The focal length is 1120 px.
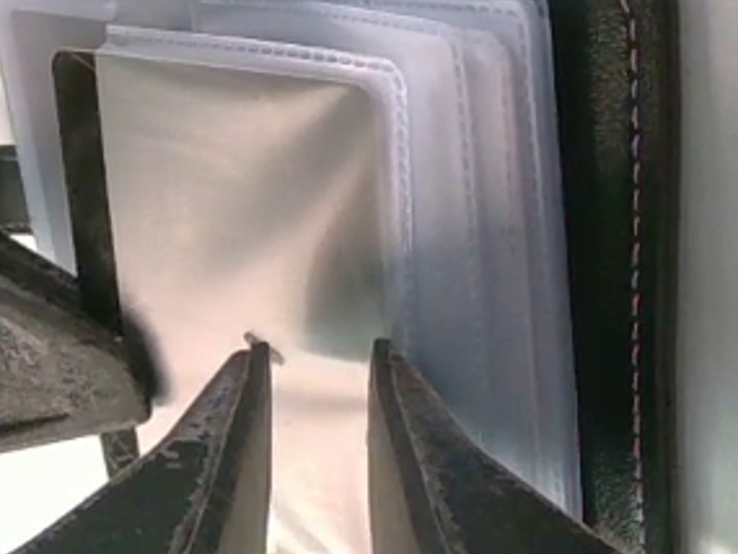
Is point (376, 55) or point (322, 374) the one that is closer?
point (376, 55)

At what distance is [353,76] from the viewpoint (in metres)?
0.131

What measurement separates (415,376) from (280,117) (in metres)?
0.038

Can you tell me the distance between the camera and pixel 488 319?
13.2cm

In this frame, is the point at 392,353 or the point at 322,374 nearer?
the point at 392,353

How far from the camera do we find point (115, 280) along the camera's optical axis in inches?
7.08

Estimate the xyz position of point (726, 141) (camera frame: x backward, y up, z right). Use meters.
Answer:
(-0.112, 0.014, 0.036)

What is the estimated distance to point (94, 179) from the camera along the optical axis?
178 millimetres

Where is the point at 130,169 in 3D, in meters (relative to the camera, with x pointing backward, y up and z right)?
(-0.168, 0.016, -0.036)

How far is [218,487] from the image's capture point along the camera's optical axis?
0.315 ft

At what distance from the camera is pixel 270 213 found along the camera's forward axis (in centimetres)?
15.1

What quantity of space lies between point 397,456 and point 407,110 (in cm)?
4.2

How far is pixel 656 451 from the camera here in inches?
5.09

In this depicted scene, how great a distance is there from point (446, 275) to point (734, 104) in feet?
0.129

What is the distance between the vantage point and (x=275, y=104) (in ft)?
0.464

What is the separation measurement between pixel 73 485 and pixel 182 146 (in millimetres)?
174

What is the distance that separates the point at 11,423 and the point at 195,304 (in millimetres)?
39

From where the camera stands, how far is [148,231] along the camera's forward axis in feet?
0.559

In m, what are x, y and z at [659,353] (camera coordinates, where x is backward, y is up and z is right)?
(-0.124, -0.008, 0.032)

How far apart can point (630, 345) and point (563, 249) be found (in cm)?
1.3
